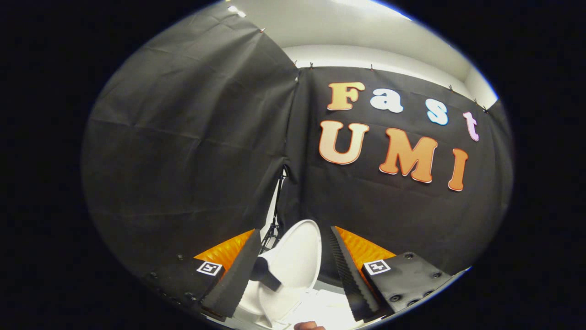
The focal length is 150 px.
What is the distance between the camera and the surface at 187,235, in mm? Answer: The depth is 610 millimetres.
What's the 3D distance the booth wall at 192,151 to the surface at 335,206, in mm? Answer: They're about 974 millimetres apart.
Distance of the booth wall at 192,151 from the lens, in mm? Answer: 592 millimetres.
